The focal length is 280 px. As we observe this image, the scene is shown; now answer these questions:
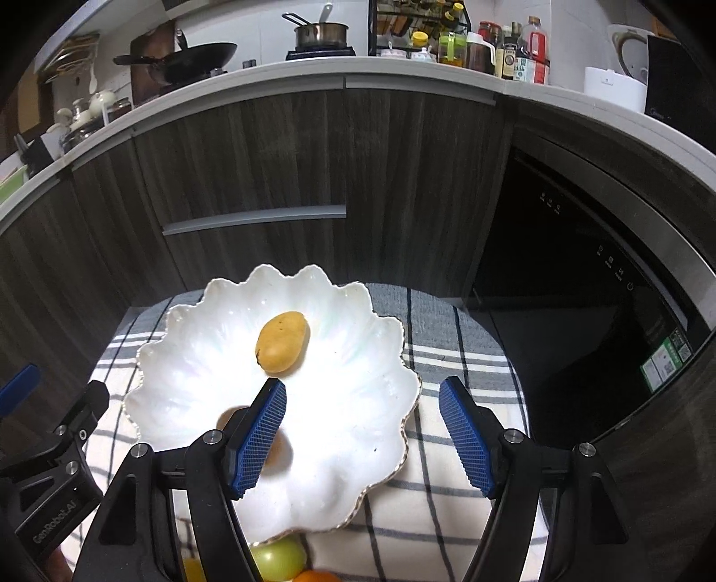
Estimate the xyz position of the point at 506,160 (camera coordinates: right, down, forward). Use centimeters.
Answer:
(35.8, -36.4, 54.6)

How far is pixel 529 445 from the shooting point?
0.065 metres

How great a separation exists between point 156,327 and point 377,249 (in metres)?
0.610

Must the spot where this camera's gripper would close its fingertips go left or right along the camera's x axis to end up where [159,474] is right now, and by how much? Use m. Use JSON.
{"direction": "left", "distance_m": 0.064}

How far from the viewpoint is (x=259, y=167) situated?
23.11 inches

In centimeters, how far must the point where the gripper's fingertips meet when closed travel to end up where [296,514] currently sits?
13.7

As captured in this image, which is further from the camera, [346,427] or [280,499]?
[346,427]

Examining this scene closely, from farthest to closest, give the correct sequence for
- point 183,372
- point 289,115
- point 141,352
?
point 289,115 > point 183,372 > point 141,352

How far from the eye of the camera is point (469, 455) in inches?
3.10

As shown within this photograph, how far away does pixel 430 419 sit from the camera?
0.845 ft

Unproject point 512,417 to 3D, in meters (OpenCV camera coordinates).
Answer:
(0.163, 0.119, 0.251)

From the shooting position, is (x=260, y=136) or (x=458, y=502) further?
(x=260, y=136)

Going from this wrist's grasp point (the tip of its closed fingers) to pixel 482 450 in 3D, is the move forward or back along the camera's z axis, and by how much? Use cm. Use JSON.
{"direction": "back", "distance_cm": 5.9}

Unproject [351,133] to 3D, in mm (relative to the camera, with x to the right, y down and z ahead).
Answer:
(-25, -401, 544)

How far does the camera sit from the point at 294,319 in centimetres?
29.5

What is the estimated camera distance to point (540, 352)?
50.6 centimetres

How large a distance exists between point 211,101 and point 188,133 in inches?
4.15

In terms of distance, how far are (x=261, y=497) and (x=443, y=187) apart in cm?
72.7

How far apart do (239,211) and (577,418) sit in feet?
3.041

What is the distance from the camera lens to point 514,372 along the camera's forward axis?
0.292m

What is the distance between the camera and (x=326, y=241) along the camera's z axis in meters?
0.760

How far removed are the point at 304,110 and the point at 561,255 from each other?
0.614 m

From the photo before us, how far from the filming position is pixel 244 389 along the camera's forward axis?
0.272 m

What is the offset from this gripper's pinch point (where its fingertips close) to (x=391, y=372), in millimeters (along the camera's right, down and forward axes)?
(25, 22, 114)

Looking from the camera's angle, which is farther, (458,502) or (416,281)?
(416,281)

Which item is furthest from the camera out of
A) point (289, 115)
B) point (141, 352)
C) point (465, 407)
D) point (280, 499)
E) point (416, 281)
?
point (416, 281)

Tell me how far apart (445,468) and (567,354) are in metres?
0.367
